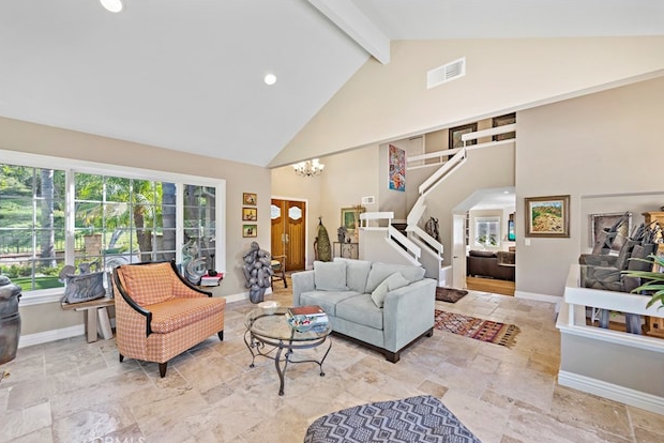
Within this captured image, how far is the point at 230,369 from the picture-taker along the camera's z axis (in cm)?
262

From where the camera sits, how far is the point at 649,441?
1767 mm

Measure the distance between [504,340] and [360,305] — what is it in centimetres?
182

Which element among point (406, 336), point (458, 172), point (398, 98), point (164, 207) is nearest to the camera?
point (406, 336)

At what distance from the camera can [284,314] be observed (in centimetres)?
297

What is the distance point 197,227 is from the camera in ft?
15.0

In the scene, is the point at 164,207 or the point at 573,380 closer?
the point at 573,380

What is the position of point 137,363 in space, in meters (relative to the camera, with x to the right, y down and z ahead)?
(-1.96, 1.43, 2.74)

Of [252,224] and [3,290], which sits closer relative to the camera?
[3,290]

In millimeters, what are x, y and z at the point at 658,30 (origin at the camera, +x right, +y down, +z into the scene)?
(2305, -1351, 1995)

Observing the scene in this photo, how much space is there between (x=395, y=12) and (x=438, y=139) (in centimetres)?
725

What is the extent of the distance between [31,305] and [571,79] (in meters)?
5.93

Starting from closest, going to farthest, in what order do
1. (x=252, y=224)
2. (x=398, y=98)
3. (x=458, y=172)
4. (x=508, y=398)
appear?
1. (x=508, y=398)
2. (x=398, y=98)
3. (x=252, y=224)
4. (x=458, y=172)

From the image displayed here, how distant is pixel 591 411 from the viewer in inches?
80.5

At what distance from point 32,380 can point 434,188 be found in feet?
24.4

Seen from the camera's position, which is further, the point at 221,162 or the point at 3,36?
the point at 221,162

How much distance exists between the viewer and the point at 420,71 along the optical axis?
3.27 m

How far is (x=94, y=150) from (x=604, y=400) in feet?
19.1

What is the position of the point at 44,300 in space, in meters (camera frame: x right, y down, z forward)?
(-3.37, 0.93, 3.18)

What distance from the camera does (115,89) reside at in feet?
9.98

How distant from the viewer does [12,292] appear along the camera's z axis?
2513 mm

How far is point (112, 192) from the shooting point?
12.3ft

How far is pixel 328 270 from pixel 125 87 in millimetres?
3259
